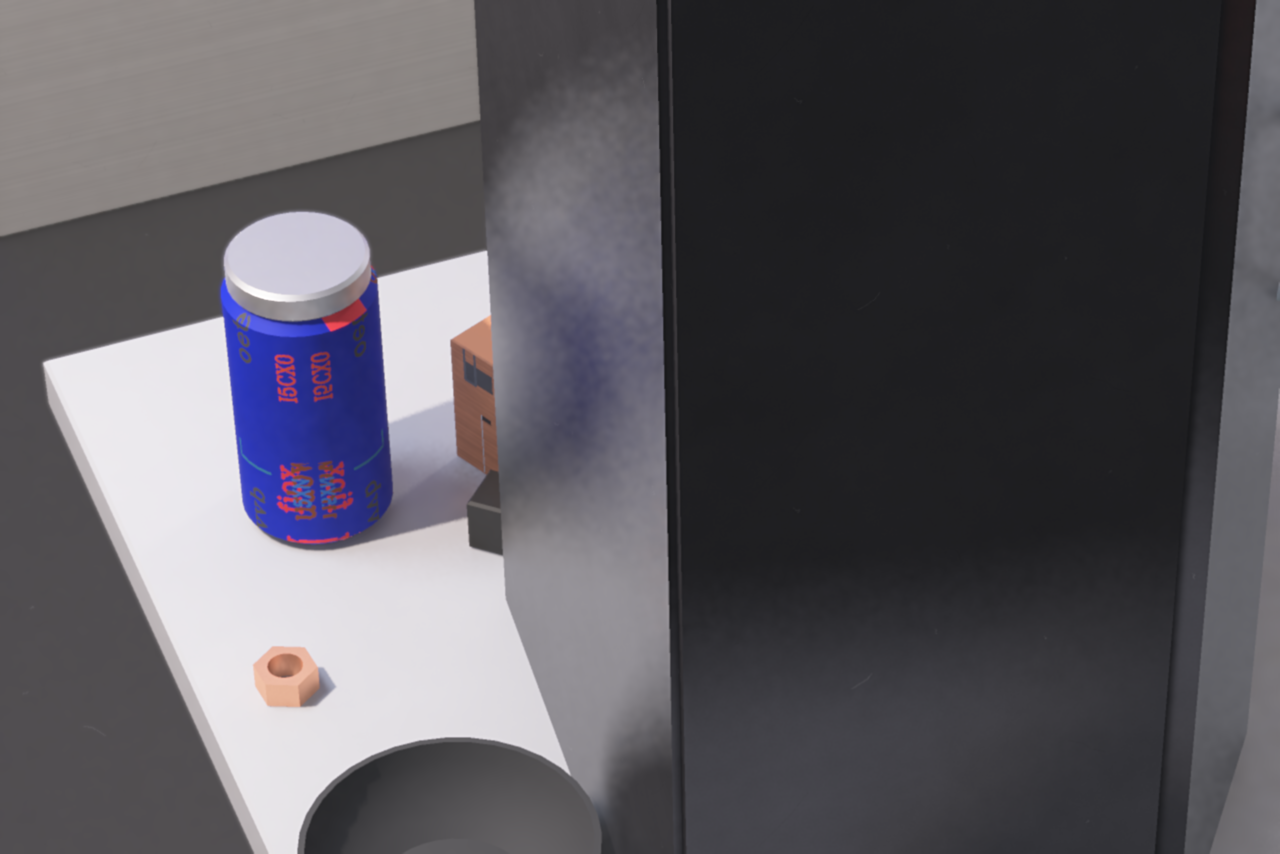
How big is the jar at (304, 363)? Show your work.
Physical size ~ 15.9 cm
Edge pixels: (293, 212), (318, 543)
Size in pixels = sqrt((318 - 293)**2 + (543 - 212)**2) = 332 px
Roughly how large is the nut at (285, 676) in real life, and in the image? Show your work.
Physical size ~ 2.9 cm
Edge pixels: (254, 676), (318, 676)
Size in pixels = 318 - 254 = 64 px
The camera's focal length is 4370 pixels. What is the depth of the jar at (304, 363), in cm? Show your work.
Depth = focal length * physical size / size in pixels = 4370 * 15.9 / 332 = 209.3 cm
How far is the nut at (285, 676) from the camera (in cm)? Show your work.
Depth = focal length * physical size / size in pixels = 4370 * 2.9 / 64 = 198.0 cm
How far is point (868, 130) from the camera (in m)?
1.512
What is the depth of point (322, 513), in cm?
203.4
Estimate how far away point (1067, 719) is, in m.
1.722
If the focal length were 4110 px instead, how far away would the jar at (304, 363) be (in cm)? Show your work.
Depth = focal length * physical size / size in pixels = 4110 * 15.9 / 332 = 196.8 cm
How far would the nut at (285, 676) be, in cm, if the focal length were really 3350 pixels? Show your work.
Depth = focal length * physical size / size in pixels = 3350 * 2.9 / 64 = 151.8 cm
